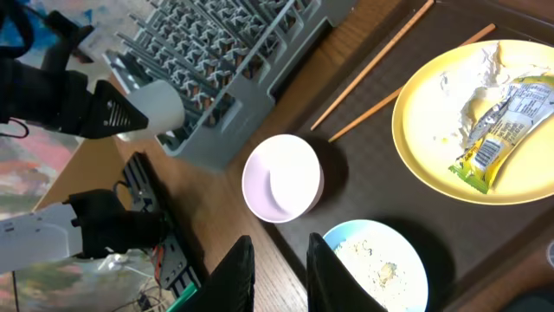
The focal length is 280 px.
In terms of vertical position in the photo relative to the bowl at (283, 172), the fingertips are further down.
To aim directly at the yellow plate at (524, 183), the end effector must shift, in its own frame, down.
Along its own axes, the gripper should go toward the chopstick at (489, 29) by 25.4cm to the right and 7.0cm up.
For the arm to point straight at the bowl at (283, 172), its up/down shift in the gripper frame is 12.9cm down.
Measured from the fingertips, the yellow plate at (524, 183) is 30.9cm away.
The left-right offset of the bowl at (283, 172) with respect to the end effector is 1.1cm to the right.
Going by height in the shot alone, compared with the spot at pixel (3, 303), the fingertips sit higher.
